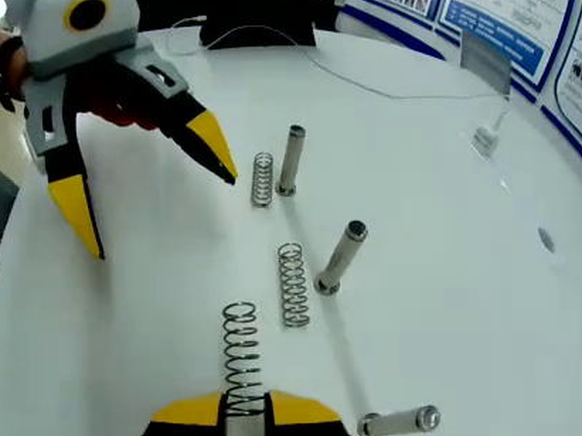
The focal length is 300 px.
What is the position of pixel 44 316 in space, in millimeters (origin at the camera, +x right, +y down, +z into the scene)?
(-153, 59, 133)

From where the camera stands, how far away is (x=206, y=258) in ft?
0.607

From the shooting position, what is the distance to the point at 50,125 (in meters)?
0.129

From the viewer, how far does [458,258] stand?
0.231 m

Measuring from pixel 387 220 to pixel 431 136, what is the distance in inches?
8.14

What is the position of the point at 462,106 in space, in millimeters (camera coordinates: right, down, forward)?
(357, -234, 514)

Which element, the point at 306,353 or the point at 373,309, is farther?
the point at 373,309

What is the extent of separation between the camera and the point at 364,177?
0.894ft

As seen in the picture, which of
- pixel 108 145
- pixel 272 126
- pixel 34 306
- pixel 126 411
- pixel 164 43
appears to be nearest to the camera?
pixel 126 411

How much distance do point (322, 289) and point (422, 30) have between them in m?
3.065

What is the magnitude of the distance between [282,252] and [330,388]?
0.093 meters

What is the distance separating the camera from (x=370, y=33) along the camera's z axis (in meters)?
2.968

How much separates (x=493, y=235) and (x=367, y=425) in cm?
23.9

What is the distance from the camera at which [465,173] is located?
0.330 m

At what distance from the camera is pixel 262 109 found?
12.73 inches

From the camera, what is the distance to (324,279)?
0.591 ft

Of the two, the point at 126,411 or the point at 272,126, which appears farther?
the point at 272,126

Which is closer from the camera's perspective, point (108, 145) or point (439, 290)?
point (439, 290)

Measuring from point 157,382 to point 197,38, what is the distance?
599 mm

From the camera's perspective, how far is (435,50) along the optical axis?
7.205ft

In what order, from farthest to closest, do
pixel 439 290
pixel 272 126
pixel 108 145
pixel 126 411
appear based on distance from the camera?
pixel 272 126
pixel 108 145
pixel 439 290
pixel 126 411

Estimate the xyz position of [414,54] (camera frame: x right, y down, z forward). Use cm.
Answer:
(37.9, -48.8, 74.1)

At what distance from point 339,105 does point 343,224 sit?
20.5 centimetres
